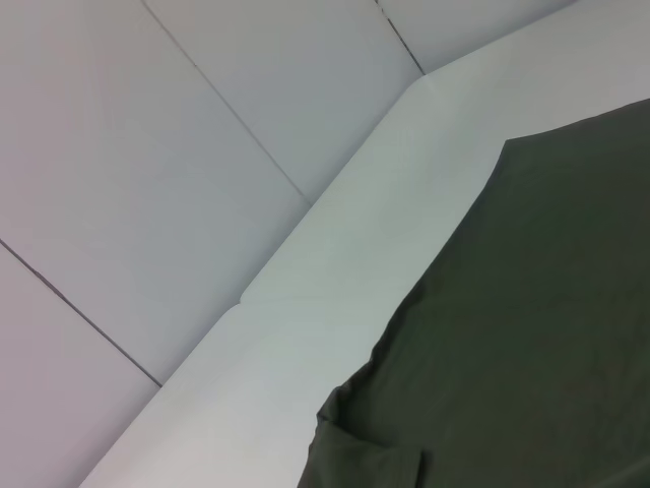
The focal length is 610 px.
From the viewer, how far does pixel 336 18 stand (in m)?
1.109

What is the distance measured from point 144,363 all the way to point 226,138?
364 millimetres

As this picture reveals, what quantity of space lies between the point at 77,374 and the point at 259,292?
0.860 ft

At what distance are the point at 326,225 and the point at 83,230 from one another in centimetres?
33.8

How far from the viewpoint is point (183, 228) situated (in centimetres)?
92.1

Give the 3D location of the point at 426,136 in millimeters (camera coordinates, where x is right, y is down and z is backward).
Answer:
(144, -166, -926)

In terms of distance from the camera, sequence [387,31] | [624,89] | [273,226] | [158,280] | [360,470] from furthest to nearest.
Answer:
[387,31] > [273,226] > [158,280] > [624,89] > [360,470]

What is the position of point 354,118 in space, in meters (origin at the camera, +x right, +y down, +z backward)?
(0.045, -0.237, -1.135)

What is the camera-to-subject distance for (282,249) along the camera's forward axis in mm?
966

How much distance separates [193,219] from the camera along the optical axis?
0.932m

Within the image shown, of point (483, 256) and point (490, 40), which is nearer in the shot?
point (483, 256)

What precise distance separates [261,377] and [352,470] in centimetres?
24.8

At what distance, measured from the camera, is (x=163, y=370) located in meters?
0.884

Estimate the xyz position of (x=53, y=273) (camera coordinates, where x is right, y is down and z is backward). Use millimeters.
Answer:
(-362, 35, -811)

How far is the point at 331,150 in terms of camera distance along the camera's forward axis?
110.0 cm

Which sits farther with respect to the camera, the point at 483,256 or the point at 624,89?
the point at 624,89

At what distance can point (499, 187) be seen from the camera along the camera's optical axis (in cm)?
65.0

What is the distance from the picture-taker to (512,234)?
0.564 metres

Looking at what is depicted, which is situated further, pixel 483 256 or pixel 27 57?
pixel 27 57

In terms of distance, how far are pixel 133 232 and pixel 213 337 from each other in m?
0.187

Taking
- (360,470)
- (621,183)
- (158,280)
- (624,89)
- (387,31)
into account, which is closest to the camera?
(360,470)

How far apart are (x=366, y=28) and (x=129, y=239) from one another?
1.951ft

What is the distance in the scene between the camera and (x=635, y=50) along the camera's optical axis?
68.9 cm
